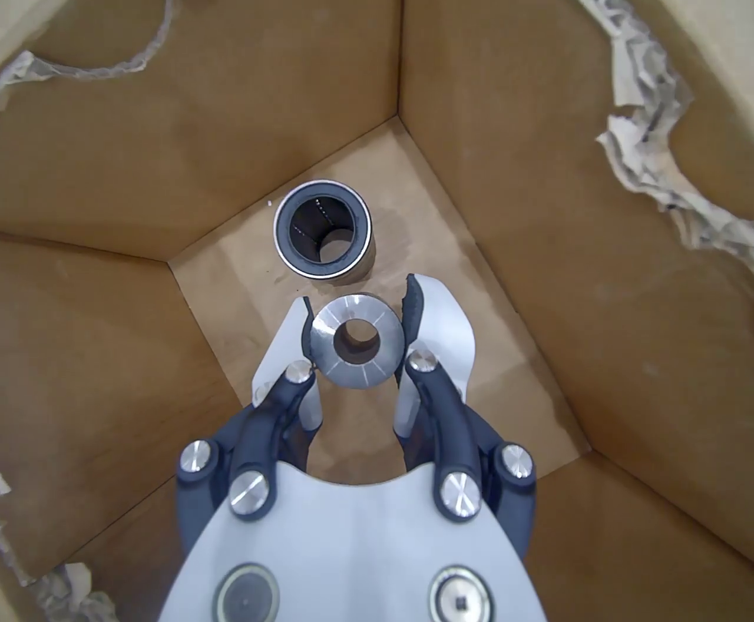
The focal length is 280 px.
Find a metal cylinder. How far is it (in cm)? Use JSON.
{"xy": [323, 234], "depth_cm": 19.5}
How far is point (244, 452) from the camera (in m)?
0.066
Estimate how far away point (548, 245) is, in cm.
12.6
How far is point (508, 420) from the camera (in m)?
0.197
